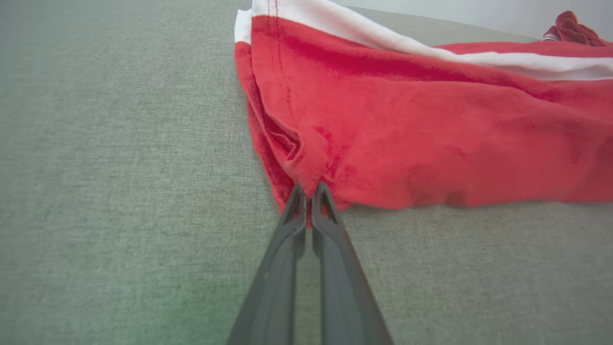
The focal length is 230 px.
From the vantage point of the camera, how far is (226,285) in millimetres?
108

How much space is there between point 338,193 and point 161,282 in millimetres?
92

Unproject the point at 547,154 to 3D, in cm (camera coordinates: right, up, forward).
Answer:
(15.7, 1.9, 14.7)

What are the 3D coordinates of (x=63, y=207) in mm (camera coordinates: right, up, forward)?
(-123, -12, 113)

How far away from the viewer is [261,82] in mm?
149

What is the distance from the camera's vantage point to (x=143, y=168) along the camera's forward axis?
129mm

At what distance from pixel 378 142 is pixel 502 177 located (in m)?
0.08

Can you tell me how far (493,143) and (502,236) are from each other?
0.06 metres

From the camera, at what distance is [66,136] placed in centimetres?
13.2

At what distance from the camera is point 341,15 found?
16.1 centimetres

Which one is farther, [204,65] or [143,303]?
[204,65]

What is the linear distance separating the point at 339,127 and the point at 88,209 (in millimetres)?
142

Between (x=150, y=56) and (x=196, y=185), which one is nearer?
(x=196, y=185)

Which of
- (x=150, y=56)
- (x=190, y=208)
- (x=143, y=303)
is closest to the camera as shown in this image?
(x=143, y=303)

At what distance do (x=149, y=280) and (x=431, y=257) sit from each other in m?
0.14

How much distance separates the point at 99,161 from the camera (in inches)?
5.02

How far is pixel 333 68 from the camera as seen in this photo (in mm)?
169

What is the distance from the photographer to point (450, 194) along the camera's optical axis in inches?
5.46

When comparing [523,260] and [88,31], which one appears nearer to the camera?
[523,260]

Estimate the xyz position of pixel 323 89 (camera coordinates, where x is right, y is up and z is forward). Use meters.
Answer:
(0.011, 0.063, 0.159)

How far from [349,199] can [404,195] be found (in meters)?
0.03

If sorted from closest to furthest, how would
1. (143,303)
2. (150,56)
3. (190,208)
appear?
1. (143,303)
2. (190,208)
3. (150,56)

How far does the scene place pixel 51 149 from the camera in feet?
0.41
